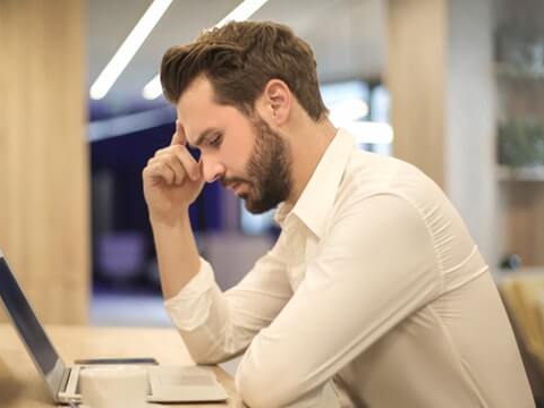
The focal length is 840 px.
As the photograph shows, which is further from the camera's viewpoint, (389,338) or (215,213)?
(215,213)

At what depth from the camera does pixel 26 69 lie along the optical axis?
4.24 m

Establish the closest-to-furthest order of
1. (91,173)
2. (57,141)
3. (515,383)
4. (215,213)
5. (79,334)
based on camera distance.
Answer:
(515,383)
(79,334)
(57,141)
(215,213)
(91,173)

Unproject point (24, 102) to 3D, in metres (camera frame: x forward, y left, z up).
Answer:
(4.23, 1.26, 0.52)

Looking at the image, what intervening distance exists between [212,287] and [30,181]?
9.06 feet

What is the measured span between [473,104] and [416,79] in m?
0.37

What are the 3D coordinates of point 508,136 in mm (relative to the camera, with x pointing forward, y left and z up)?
(5038, -1396, 399)

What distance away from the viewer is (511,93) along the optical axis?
530 centimetres

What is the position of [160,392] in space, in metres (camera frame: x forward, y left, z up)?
(1.25, 0.17, -0.28)

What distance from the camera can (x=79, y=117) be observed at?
4.26 m

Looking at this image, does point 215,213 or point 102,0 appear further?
point 215,213

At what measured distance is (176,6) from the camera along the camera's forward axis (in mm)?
5198

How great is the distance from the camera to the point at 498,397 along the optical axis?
56.7 inches

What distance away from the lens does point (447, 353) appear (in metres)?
1.41

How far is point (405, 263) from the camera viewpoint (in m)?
1.33

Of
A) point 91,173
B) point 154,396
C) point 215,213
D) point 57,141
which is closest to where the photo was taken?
point 154,396

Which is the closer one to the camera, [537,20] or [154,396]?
[154,396]

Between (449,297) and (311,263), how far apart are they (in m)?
0.26

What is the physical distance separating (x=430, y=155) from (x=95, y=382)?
3933 millimetres

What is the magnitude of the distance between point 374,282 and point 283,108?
504mm

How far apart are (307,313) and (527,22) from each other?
4.60 metres

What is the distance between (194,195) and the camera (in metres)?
1.81

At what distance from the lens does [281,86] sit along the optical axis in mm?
1649
